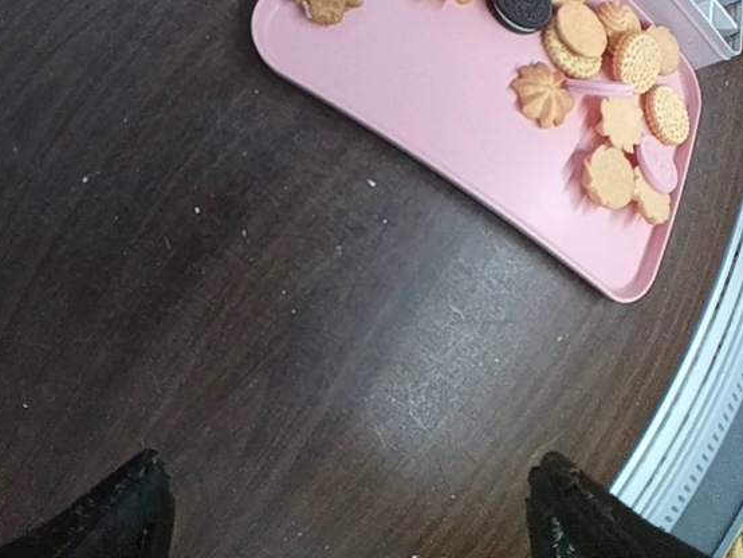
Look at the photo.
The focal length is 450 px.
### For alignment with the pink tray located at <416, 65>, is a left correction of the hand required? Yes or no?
no

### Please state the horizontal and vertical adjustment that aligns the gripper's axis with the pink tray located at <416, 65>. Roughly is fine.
Go 4 centimeters to the right and 8 centimeters up.

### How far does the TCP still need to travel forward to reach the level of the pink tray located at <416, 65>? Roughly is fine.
20 centimeters ahead.

